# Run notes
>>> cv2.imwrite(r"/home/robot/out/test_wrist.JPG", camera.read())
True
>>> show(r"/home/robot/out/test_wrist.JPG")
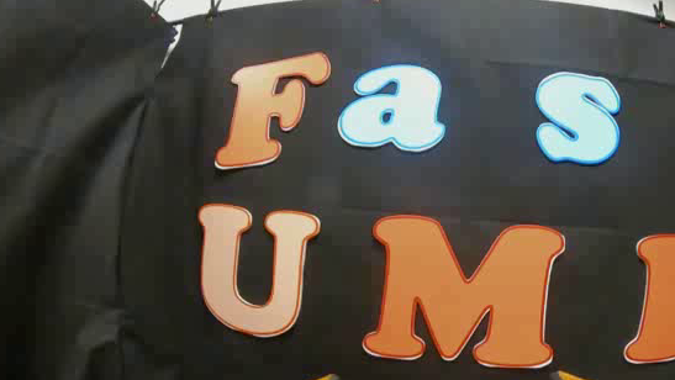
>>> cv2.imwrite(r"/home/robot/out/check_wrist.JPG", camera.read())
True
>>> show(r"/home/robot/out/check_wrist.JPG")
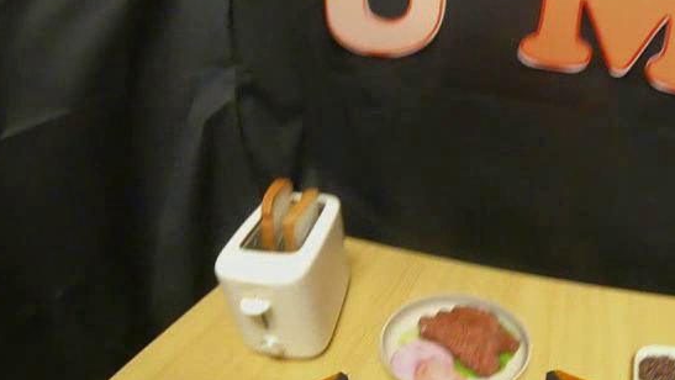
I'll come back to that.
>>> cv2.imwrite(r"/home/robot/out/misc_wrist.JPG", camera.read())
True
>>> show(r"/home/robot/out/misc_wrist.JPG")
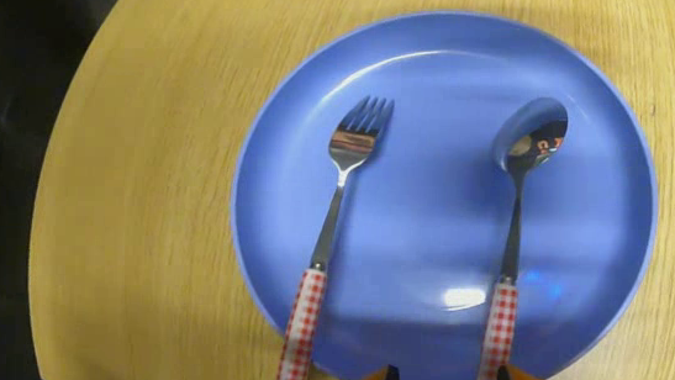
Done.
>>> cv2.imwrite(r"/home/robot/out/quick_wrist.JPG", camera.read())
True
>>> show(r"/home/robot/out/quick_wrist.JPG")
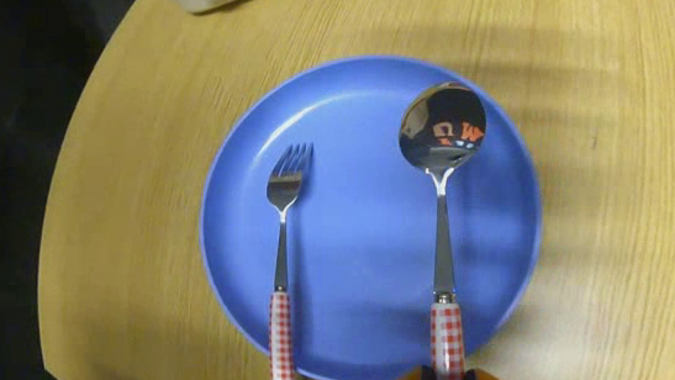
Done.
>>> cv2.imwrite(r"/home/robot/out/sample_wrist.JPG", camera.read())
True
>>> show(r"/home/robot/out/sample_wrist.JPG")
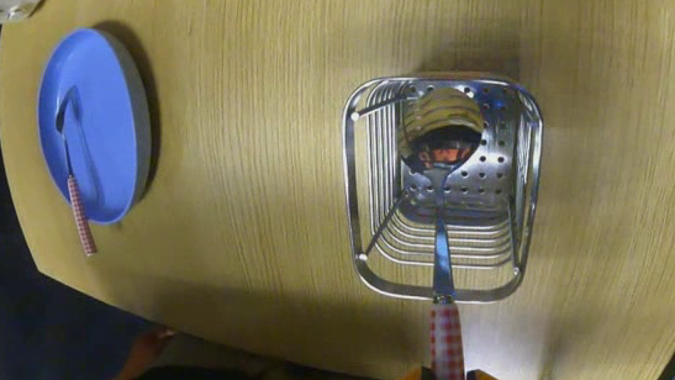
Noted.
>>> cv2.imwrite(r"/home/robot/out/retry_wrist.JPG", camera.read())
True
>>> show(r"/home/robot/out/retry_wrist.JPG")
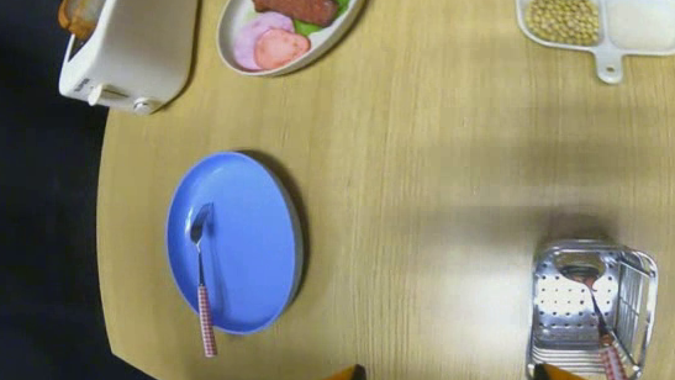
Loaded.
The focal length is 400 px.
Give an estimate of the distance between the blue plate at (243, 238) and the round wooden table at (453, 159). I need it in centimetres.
Roughly 24.2 cm
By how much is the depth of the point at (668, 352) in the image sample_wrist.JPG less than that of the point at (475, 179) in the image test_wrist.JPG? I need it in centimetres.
53.5 cm
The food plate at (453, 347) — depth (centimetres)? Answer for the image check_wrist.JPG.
Roughly 43.8 cm
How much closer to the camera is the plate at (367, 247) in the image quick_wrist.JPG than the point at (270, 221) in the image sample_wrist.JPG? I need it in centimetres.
7.6 cm
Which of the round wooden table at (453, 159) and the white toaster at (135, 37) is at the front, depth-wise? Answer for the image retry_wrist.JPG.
The round wooden table
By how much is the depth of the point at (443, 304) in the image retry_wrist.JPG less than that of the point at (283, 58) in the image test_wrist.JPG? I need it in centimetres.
70.9 cm
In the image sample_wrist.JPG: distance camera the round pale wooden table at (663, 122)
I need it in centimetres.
Roughly 17.6 cm
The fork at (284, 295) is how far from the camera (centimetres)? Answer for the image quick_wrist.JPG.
Roughly 22.1 cm
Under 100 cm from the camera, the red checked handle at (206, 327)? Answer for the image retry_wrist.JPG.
Yes
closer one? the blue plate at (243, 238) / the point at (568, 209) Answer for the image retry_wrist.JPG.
The point at (568, 209)
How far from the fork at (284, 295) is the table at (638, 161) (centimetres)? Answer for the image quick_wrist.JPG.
Roughly 23.4 cm
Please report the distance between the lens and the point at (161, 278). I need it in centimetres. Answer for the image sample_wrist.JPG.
Roughly 41.4 cm
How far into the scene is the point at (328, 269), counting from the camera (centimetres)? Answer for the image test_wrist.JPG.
Roughly 80.6 cm
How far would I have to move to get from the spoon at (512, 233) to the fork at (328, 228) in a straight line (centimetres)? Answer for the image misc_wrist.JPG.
Roughly 8.8 cm
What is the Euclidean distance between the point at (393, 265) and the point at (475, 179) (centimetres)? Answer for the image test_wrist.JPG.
Roughly 25.2 cm
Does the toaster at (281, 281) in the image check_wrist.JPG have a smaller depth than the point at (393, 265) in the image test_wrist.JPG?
Yes
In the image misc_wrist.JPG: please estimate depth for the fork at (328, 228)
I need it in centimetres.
Roughly 19.6 cm
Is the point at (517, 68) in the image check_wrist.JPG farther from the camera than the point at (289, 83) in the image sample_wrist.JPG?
Yes
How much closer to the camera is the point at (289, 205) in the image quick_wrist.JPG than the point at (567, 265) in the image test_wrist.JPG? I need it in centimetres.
38.8 cm
